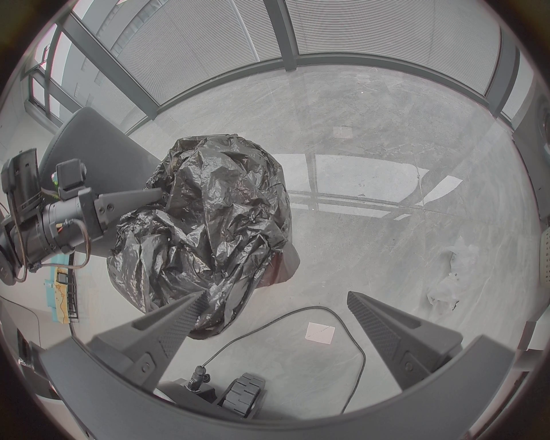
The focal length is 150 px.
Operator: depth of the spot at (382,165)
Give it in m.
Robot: 0.340 m
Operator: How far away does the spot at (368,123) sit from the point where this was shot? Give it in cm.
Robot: 38.6 cm
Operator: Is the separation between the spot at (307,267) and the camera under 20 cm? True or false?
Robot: False
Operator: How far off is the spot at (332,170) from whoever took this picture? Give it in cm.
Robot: 38.1 cm
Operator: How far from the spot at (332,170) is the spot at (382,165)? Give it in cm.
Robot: 14.6 cm
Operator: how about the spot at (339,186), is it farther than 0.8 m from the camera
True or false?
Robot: False
